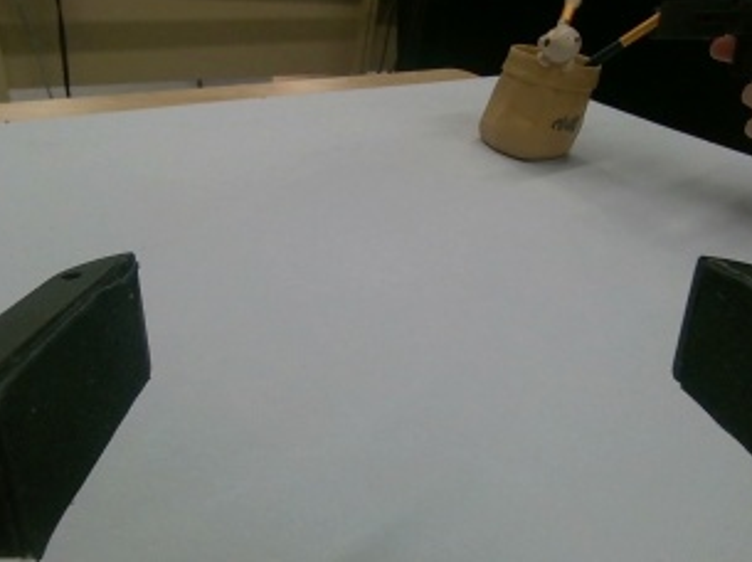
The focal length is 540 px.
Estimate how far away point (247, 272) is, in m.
0.25
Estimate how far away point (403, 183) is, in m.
0.37
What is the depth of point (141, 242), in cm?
26.2
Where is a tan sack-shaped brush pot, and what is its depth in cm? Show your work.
Pixel: (531, 124)
Opposite edges: (517, 155), (554, 67)
Size in pixels = √((554 − 517)² + (155 − 67)²) = 95 px
Physical size ≈ 7.0 cm
Distance from the camera = focal length × physical size ÷ size in pixels = 540 × 7.0 ÷ 95 = 39.8 cm
